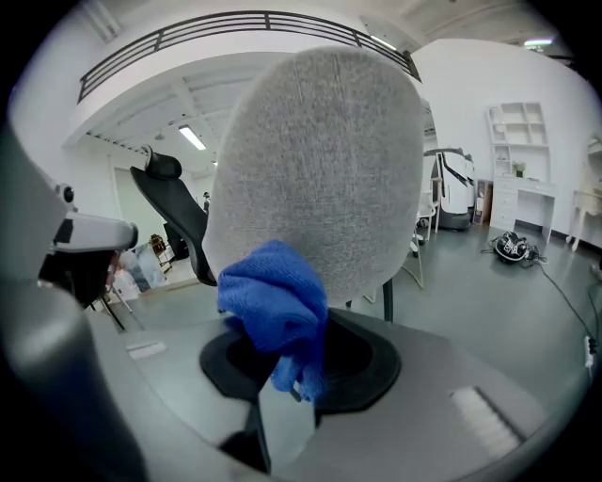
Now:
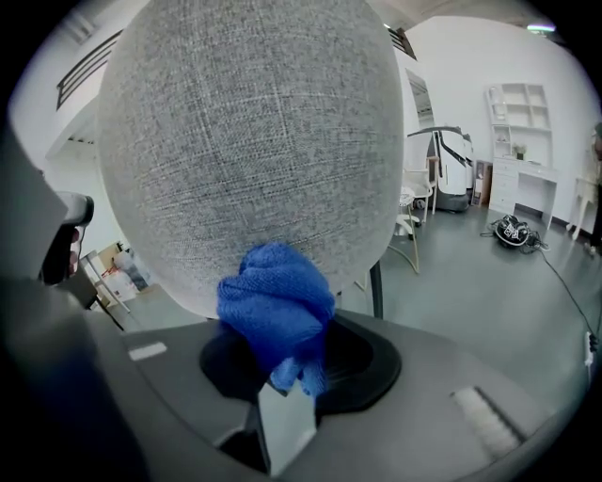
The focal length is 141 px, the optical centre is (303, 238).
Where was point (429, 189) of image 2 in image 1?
[432, 209]
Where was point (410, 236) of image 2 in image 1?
[415, 254]
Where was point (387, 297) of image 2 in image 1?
[394, 310]
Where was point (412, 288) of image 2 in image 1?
[418, 302]
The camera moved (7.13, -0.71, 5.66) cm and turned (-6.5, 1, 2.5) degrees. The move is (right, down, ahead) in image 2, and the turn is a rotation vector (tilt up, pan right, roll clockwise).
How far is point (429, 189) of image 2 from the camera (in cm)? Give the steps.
Match in image 1: (432, 209)
Lens distortion: too large to triangulate
Depth ≈ 90.8 cm
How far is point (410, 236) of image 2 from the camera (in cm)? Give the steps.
Match in image 1: (415, 254)
Lens distortion: too large to triangulate
Depth ≈ 104.6 cm
